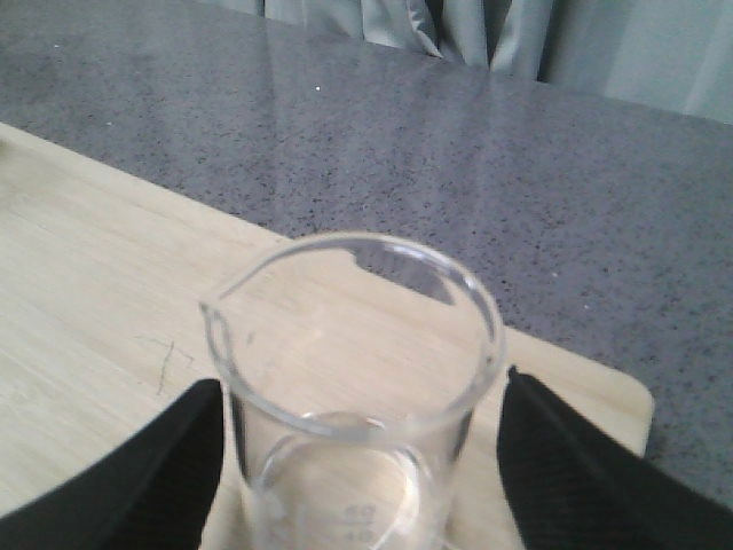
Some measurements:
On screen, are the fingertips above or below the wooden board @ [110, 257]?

below

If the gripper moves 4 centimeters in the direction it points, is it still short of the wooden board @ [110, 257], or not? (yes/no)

yes

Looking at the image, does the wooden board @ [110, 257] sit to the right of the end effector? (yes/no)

no

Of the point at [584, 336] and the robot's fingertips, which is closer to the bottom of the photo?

the robot's fingertips

